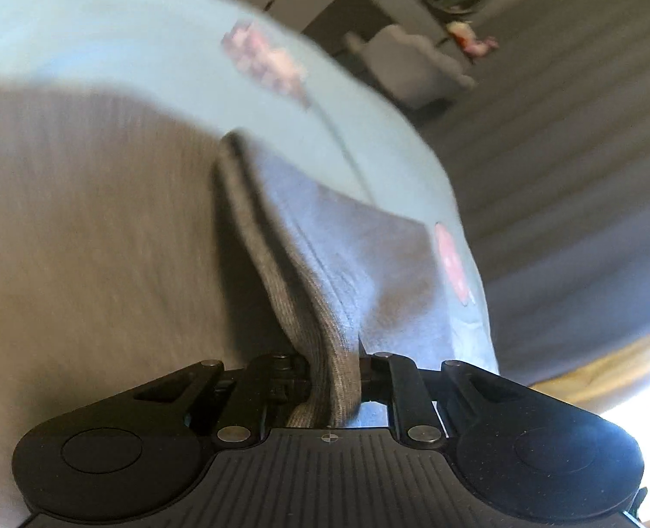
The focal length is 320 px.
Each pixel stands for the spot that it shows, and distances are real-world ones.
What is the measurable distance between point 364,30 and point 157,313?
1460 mm

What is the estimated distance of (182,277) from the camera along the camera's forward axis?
0.522ft

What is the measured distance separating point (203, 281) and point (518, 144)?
135.4 cm

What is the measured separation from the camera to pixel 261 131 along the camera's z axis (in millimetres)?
268

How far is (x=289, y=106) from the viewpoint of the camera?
1.047 ft

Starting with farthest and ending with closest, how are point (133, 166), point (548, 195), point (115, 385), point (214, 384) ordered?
point (548, 195) > point (133, 166) > point (115, 385) > point (214, 384)

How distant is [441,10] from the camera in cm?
128.4

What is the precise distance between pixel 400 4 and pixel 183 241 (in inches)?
55.26

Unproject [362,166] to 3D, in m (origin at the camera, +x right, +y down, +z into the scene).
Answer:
(0.044, -0.114, 0.367)

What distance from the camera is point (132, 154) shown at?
0.150 meters

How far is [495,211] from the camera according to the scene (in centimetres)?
111.8

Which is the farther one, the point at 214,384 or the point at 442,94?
the point at 442,94

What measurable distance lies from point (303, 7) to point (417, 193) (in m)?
1.069

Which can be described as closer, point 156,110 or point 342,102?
point 156,110

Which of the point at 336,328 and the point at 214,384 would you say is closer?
the point at 214,384

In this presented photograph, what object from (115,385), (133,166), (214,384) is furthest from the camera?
(133,166)

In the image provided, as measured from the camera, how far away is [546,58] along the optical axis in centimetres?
101.1

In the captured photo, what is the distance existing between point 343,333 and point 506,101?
151.6 cm

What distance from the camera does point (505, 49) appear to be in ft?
3.904

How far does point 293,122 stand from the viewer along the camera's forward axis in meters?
0.309

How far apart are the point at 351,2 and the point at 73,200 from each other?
55.12 inches

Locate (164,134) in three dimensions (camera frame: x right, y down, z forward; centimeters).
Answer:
(-9.8, -7.9, 17.0)

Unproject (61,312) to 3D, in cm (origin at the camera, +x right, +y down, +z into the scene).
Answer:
(-11.3, 2.0, 10.5)
